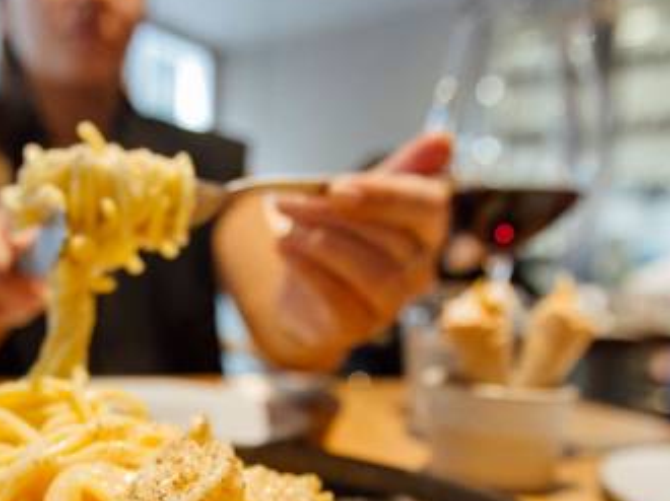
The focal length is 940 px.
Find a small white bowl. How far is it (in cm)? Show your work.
Location: (496, 435)
Edge pixels: (425, 428), (563, 439)
Span in pixels = √((563 − 425)² + (439 − 428)²) = 138 px
Actual span ≈ 6.0 cm
Distance = focal length × actual span ÷ span in pixels = 940 × 6.0 ÷ 138 = 40.9 cm
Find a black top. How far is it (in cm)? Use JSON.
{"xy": [139, 301], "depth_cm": 83.7}
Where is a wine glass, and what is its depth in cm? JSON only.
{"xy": [514, 122], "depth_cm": 52.5}
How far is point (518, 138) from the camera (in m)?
0.532
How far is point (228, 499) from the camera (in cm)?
27.4
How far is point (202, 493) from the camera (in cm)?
26.5
